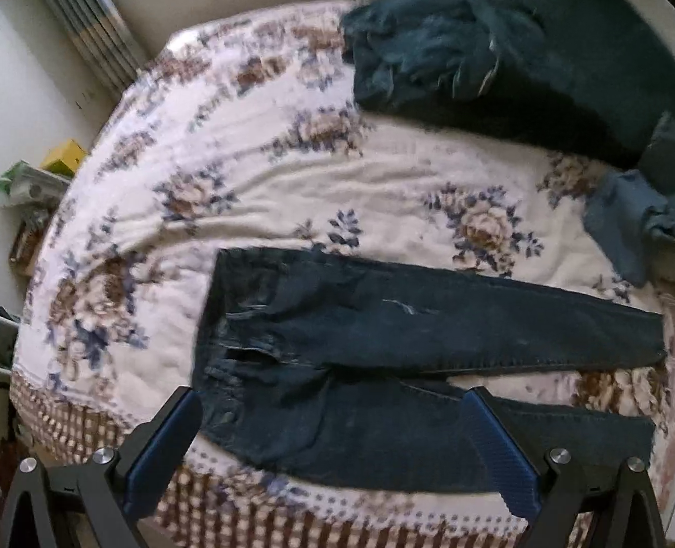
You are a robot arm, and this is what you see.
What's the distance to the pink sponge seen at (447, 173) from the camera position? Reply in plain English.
I don't see any pink sponge in this image.
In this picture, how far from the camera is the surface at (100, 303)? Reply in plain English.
It's roughly 54.7 cm from the lens.
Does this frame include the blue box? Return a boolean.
False
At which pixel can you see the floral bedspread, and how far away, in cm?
(278, 195), 58.7 cm
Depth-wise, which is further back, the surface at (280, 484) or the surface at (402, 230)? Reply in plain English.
That would be the surface at (402, 230).
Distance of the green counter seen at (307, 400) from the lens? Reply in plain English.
This image doesn't seem to have a green counter in it.
